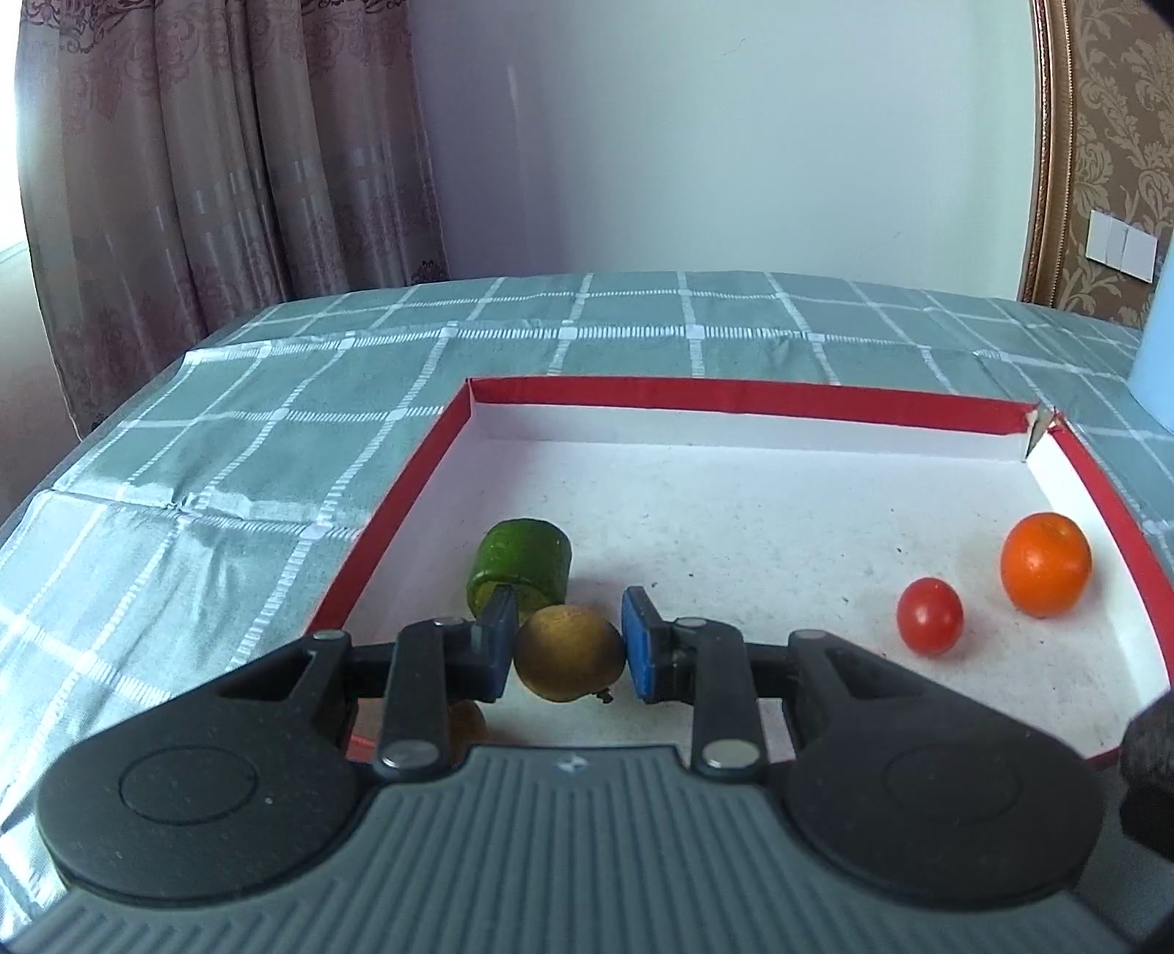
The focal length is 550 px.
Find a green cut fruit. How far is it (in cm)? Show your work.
Pixel: (523, 555)
Edge pixels: (473, 564), (569, 574)
Size in the image = sqrt((569 - 473)**2 + (574 - 564)**2) = 97 px
Physical size ~ 3.1 cm
Distance from the camera = focal length * physical size / size in the image = 550 * 3.1 / 97 = 17.6 cm
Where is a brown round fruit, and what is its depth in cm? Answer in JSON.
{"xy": [569, 654], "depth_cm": 12.8}
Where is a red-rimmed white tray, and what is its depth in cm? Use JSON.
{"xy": [768, 508], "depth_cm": 22.5}
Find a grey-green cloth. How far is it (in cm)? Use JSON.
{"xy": [185, 548], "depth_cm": 22.7}
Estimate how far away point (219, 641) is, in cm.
18.2
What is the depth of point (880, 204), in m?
0.809
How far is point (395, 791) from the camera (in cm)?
5.4
